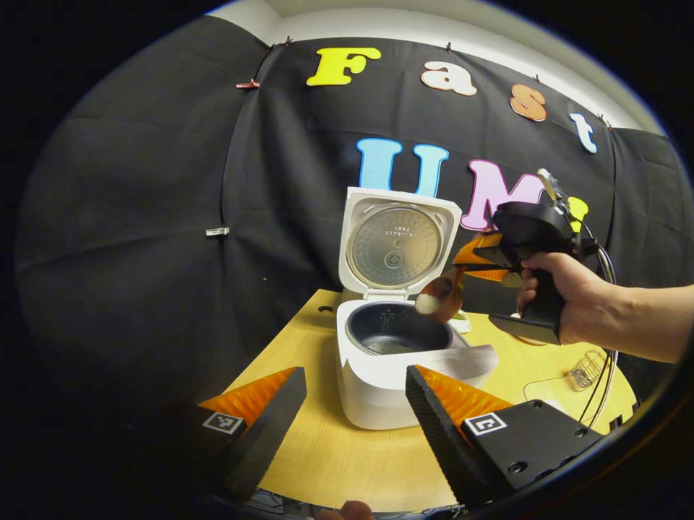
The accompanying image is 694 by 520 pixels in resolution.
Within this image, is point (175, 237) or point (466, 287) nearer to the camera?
point (175, 237)

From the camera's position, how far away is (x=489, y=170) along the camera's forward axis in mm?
679

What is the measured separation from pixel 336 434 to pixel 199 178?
91.7 centimetres

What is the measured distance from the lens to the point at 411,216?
1.392 feet

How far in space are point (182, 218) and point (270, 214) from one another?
0.337 meters

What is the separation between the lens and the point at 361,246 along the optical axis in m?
0.459

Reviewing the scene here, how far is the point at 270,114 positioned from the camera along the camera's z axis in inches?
28.26

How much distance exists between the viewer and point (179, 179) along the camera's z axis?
57.7 cm

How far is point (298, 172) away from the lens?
78.2cm

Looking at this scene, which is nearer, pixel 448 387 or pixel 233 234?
pixel 448 387

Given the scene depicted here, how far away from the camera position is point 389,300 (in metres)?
0.514

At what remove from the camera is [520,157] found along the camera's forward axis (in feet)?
2.056

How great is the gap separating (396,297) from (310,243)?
0.449m

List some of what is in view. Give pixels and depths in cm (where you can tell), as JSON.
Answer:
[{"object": "pot", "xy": [396, 335], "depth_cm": 51.2}, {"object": "table", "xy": [353, 454]}, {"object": "cooker", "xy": [396, 375], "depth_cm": 23.9}, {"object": "wire holder", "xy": [586, 369]}]

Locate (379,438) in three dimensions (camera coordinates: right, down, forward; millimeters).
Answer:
(49, 332, 267)

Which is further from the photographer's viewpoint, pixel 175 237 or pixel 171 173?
pixel 175 237

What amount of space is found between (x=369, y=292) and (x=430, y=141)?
64.3cm

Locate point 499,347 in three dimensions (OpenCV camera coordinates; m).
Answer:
(0.464, 0.302, 0.546)
